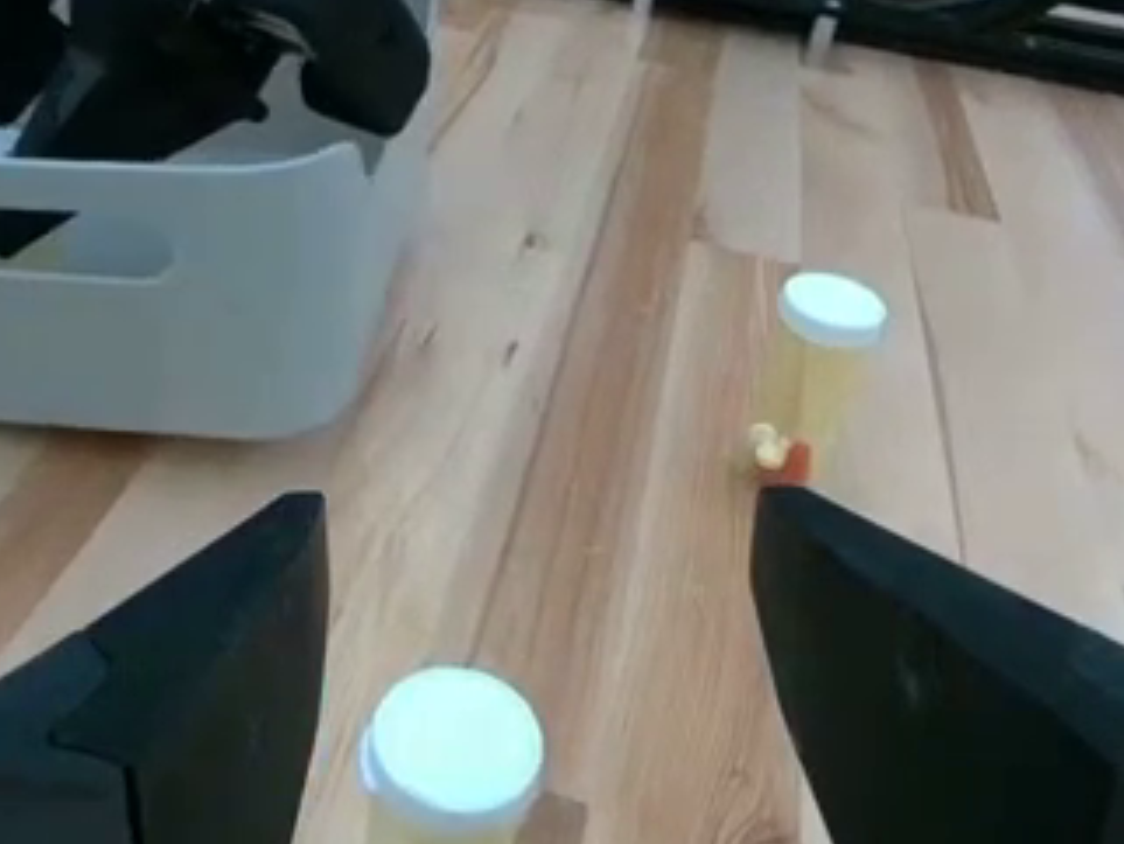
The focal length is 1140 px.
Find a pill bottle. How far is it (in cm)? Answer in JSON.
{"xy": [453, 737], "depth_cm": 18.3}
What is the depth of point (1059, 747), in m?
0.061
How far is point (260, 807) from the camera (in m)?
0.082
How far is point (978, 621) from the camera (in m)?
0.075
